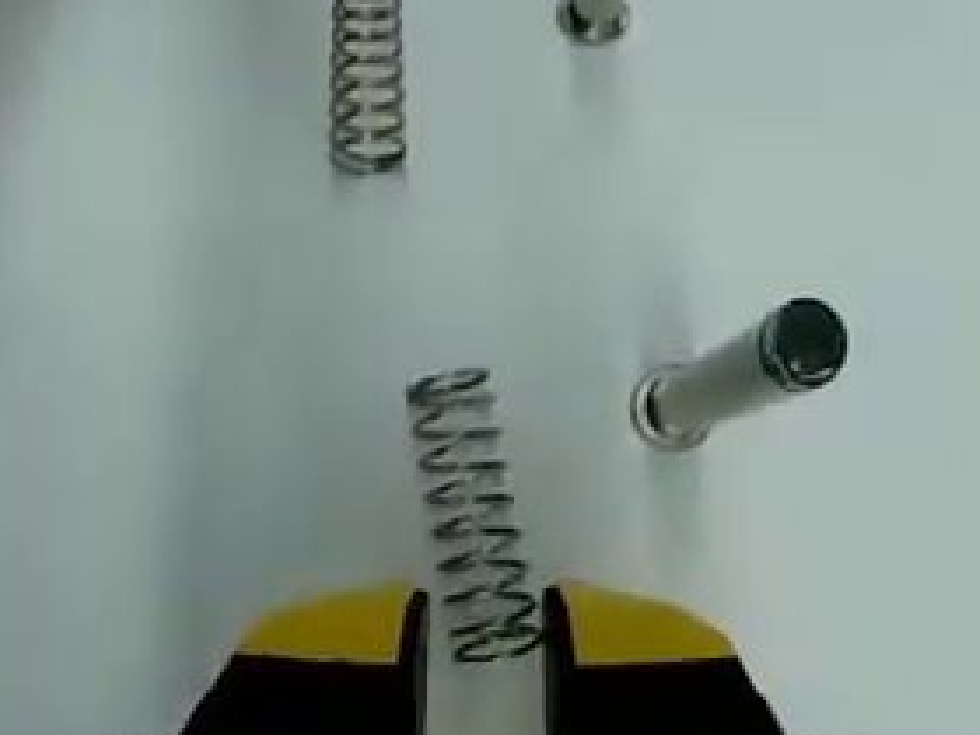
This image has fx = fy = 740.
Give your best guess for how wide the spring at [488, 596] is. 1.5 cm
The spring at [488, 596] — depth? 12.5 cm
